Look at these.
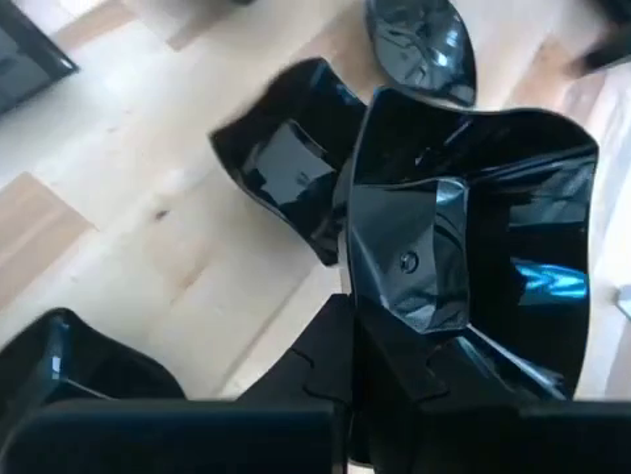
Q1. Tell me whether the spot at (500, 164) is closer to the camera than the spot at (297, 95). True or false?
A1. True.

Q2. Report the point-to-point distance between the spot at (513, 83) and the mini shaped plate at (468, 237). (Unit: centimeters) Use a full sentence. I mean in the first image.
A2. The spot at (513, 83) and the mini shaped plate at (468, 237) sit about 25.5 centimeters from each other.

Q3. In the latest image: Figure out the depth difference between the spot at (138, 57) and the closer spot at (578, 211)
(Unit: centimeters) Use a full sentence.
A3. The difference in camera distance, the spot at (138, 57) minus the spot at (578, 211), is 8.2 centimeters.

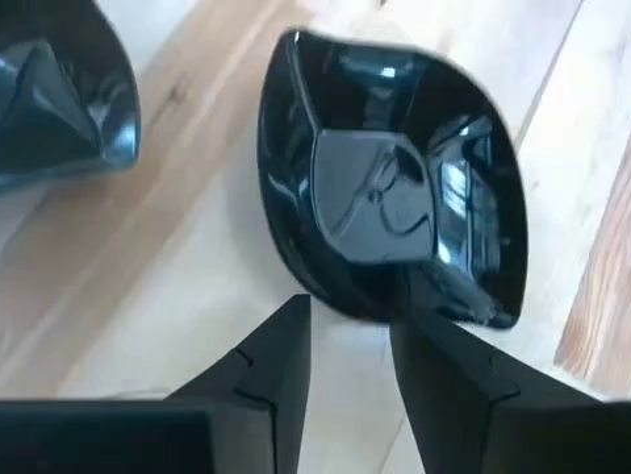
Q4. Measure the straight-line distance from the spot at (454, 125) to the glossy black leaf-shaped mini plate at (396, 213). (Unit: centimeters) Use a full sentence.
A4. The direct distance between the spot at (454, 125) and the glossy black leaf-shaped mini plate at (396, 213) works out to 3.3 centimeters.

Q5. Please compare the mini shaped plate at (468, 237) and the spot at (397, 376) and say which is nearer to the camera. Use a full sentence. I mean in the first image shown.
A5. Comparing the mini shaped plate at (468, 237) with the spot at (397, 376), the nearer to the camera is the spot at (397, 376).

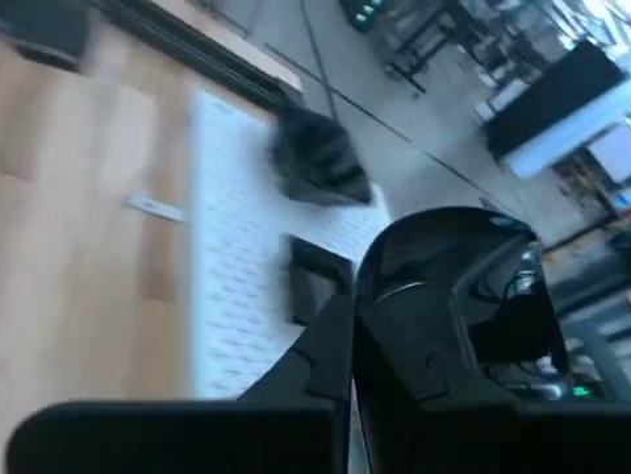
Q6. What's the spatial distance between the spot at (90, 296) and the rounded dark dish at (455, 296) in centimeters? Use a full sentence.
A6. The rounded dark dish at (455, 296) lies at a distance from the spot at (90, 296) of about 29.1 centimeters.

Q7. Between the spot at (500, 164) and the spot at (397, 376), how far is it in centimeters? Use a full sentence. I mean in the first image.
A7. The spot at (500, 164) lies at a distance from the spot at (397, 376) of about 10.3 centimeters.

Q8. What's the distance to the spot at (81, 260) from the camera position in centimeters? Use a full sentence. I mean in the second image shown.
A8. The z-distance from the camera to the spot at (81, 260) is 12.9 centimeters.

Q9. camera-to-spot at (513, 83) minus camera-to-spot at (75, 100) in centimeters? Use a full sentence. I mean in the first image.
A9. Behind the spot at (75, 100), at a greater camera distance, sits the spot at (513, 83), by 13.5 centimeters.

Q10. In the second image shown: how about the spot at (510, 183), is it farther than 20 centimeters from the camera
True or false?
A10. False.

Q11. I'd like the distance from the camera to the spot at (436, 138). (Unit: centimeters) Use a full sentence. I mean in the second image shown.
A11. The distance from the camera to the spot at (436, 138) is 12.6 centimeters.

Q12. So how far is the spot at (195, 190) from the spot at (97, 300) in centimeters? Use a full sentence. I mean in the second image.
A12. The straight-line distance between the spot at (195, 190) and the spot at (97, 300) is 4.6 centimeters.

